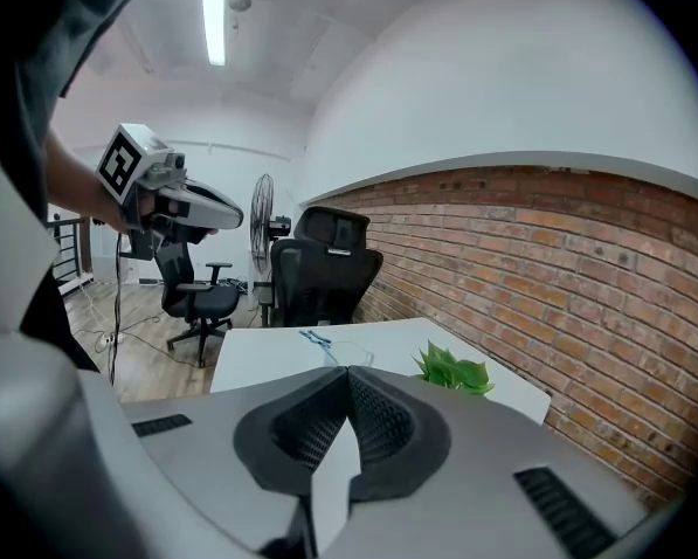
estimated depth of pixel x=406, y=177	912 millimeters
depth at pixel x=257, y=144	2067 millimeters
distance between the plant located at x=451, y=370 and pixel x=359, y=147	1390 millimeters
